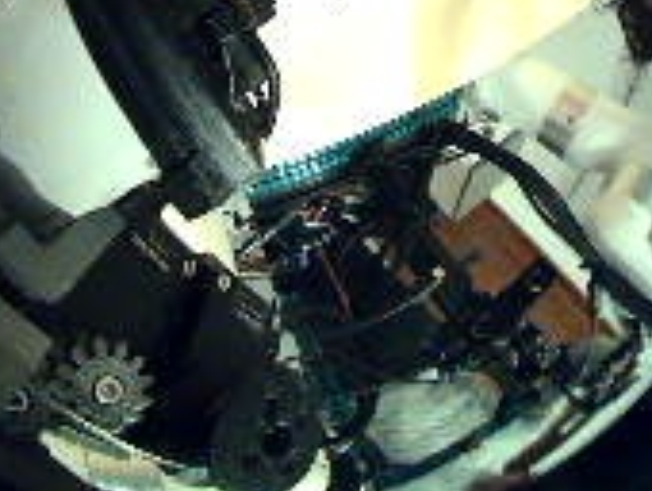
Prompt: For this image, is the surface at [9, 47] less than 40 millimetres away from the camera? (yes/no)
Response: No.

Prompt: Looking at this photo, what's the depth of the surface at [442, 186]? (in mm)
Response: 1333 millimetres.

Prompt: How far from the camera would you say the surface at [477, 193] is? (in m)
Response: 1.337 metres.

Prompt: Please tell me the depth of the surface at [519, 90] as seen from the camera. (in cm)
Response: 31.9 centimetres.

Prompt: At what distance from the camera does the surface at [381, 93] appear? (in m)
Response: 0.227 metres.

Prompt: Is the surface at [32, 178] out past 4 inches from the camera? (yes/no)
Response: Yes.

